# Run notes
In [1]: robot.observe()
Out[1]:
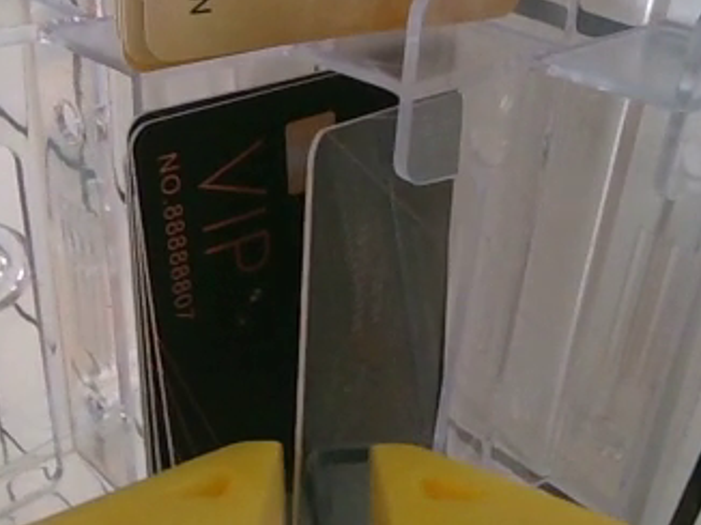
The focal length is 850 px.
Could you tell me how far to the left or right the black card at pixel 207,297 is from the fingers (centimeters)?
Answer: 1.6 centimetres left
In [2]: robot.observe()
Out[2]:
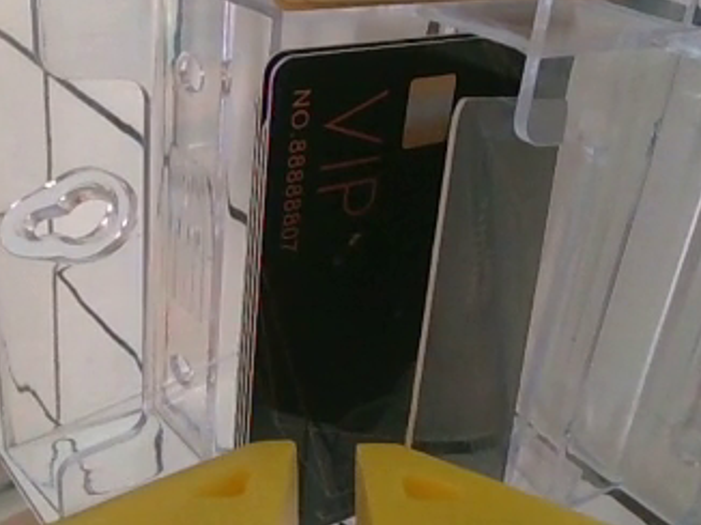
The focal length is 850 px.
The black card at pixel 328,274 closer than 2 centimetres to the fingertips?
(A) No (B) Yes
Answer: (A) No
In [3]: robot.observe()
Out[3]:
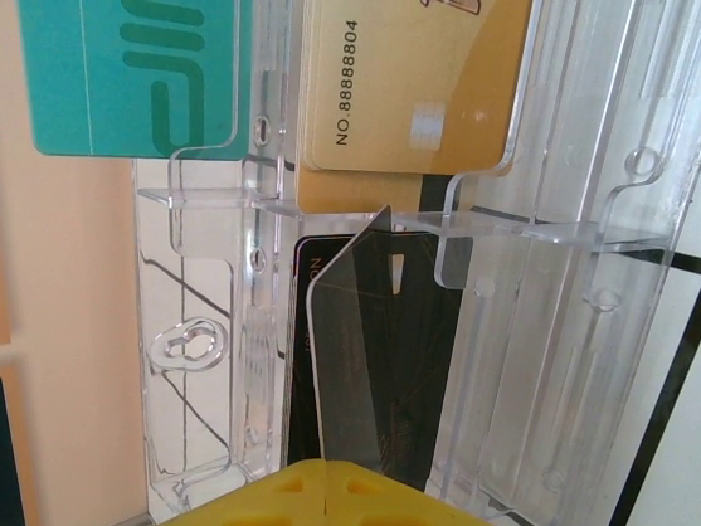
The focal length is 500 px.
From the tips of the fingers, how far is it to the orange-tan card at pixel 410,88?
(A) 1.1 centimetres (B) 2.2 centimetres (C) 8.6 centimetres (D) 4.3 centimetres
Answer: (C) 8.6 centimetres
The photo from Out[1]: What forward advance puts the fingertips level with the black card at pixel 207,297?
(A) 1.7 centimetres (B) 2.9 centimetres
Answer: (B) 2.9 centimetres
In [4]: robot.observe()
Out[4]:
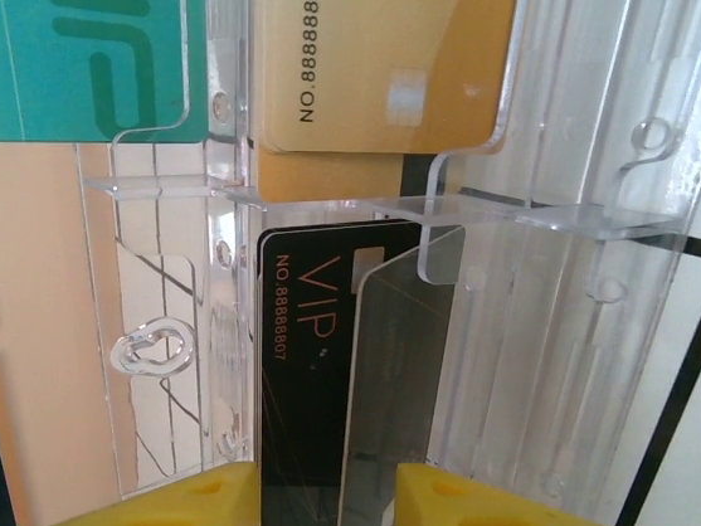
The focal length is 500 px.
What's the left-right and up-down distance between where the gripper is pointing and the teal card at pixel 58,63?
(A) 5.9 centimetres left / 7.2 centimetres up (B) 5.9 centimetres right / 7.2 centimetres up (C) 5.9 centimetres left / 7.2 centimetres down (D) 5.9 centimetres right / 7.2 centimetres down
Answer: (A) 5.9 centimetres left / 7.2 centimetres up
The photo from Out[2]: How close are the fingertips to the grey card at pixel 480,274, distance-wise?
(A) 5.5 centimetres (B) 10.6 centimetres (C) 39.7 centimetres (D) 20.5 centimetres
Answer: (A) 5.5 centimetres
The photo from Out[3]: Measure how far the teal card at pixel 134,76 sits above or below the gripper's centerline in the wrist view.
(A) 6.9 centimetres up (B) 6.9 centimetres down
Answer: (A) 6.9 centimetres up
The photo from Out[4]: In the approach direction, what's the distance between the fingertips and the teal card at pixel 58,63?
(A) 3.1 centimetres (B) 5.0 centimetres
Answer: (B) 5.0 centimetres
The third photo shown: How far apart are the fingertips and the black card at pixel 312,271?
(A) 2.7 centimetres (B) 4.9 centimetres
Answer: (B) 4.9 centimetres
